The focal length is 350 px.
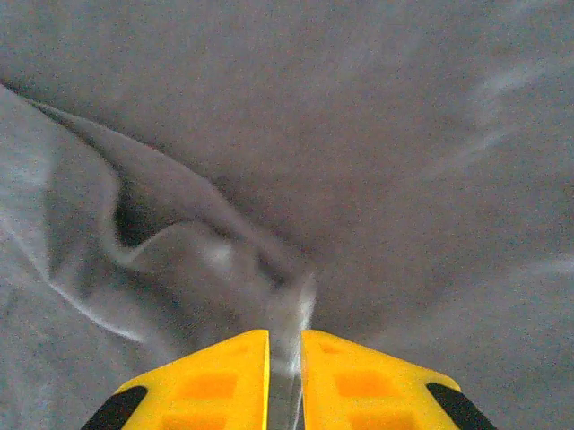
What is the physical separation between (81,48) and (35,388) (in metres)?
0.141

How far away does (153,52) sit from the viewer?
12.7 cm

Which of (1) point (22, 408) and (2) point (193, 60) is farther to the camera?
(1) point (22, 408)

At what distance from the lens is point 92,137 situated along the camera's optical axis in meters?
0.131

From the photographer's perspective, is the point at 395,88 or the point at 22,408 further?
the point at 22,408

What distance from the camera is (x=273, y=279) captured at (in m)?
0.127

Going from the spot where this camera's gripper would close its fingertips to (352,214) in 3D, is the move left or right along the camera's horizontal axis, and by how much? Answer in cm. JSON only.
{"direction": "right", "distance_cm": 2.4}

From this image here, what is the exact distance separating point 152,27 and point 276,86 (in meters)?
0.051

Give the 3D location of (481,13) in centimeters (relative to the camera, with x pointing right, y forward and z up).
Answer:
(6.4, 11.3, 6.5)

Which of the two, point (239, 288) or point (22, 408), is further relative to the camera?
point (22, 408)

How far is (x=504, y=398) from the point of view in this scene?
12.4 cm

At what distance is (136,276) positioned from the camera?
13.4 cm

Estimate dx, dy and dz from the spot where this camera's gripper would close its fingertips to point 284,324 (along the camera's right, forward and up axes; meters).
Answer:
(0.000, 0.032, -0.003)

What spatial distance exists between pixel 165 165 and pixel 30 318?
0.296 feet

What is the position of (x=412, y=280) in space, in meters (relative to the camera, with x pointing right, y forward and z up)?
(0.046, 0.124, -0.023)

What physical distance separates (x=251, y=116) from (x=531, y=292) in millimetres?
114

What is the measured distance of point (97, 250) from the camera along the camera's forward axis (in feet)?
0.445

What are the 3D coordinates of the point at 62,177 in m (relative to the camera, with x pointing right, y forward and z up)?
(-0.084, 0.134, 0.015)

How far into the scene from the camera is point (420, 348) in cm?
12.5

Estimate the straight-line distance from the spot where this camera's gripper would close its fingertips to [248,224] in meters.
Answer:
0.049

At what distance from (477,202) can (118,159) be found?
0.423 ft

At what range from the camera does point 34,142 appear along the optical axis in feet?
0.436

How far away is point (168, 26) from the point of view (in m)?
0.125

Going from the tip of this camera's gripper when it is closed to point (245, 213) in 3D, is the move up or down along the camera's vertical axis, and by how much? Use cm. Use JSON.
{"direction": "up", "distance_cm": 3.6}

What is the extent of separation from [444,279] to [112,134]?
13.1 cm
